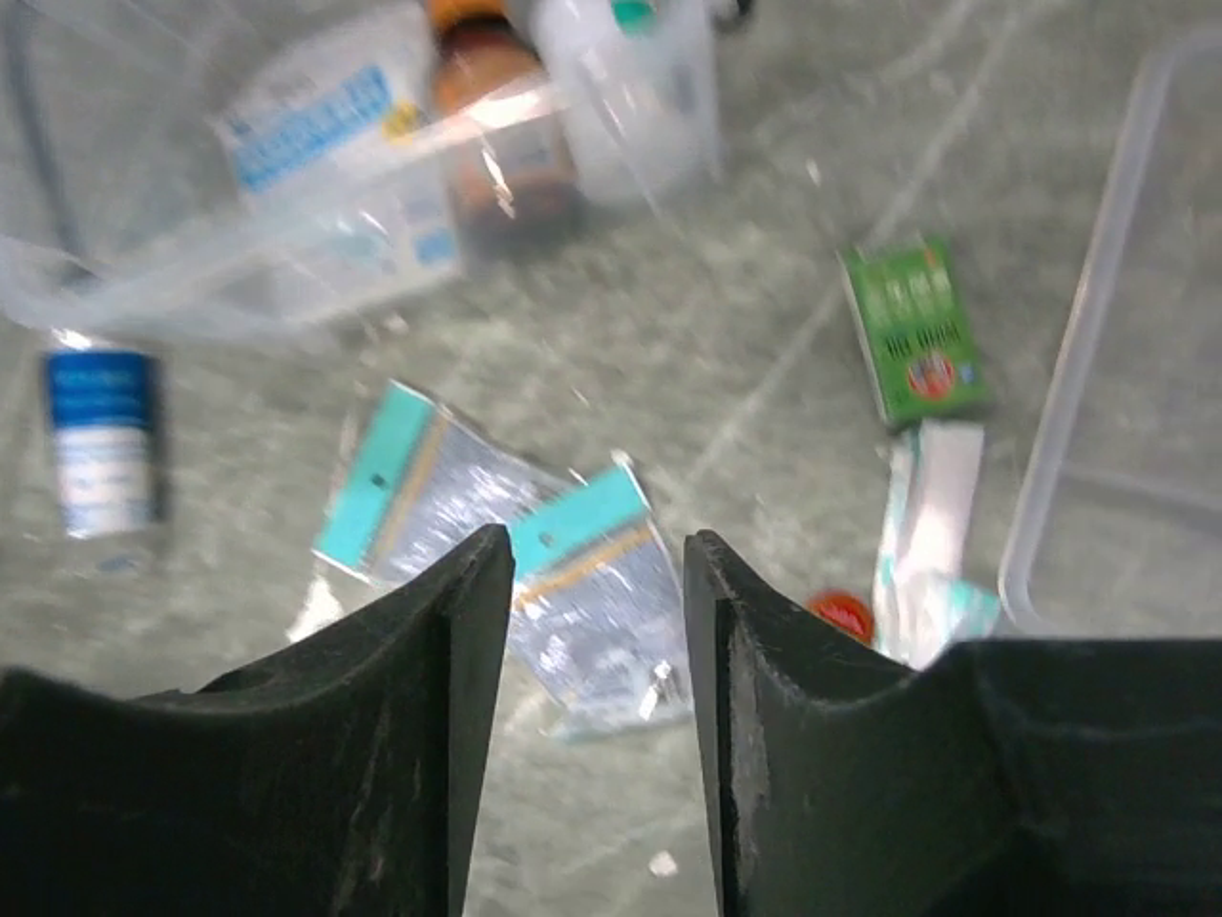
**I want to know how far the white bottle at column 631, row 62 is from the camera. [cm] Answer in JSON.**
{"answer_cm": 25.0}

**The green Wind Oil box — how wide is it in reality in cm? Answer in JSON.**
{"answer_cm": 3.5}

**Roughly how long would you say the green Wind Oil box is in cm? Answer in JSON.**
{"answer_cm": 5.8}

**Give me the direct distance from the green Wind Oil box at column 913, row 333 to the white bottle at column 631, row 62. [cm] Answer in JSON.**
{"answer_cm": 13.2}

